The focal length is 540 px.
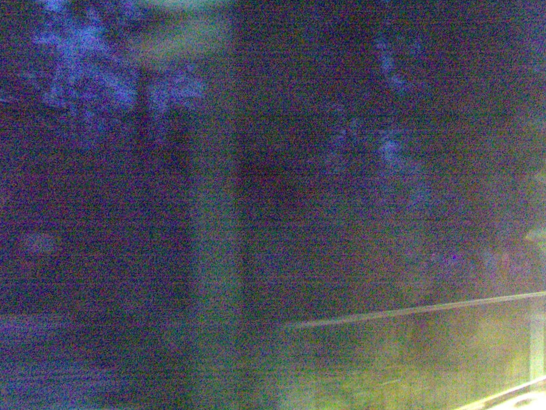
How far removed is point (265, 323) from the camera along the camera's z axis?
6.28m

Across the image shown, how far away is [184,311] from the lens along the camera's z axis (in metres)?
4.26

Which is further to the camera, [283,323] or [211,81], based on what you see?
[283,323]

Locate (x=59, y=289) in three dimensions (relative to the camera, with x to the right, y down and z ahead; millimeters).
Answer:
(-3364, 1317, 9220)

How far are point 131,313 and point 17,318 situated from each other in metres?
4.77

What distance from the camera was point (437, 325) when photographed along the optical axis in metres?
8.94

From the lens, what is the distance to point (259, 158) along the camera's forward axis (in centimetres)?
769

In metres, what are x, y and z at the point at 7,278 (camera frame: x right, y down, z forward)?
(-4.00, 1.10, 8.89)

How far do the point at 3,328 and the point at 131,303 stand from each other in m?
4.23

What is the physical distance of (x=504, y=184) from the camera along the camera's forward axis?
1046 cm

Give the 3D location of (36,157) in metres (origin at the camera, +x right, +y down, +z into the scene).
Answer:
(-5.01, -0.96, 12.69)

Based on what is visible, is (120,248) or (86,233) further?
(86,233)

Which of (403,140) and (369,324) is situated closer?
(403,140)

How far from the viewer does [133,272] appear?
5.69 m

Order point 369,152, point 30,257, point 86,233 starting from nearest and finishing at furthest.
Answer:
1. point 30,257
2. point 369,152
3. point 86,233

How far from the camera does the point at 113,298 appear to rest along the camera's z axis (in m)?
4.65

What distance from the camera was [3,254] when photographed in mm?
8880

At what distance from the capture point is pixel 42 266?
9.11m

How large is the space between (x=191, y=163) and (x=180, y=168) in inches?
7.1

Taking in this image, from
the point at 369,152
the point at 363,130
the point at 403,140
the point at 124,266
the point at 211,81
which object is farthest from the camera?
the point at 369,152

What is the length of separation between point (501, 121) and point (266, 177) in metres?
3.51

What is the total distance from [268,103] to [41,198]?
9.16 meters

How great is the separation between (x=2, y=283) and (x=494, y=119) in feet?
24.5
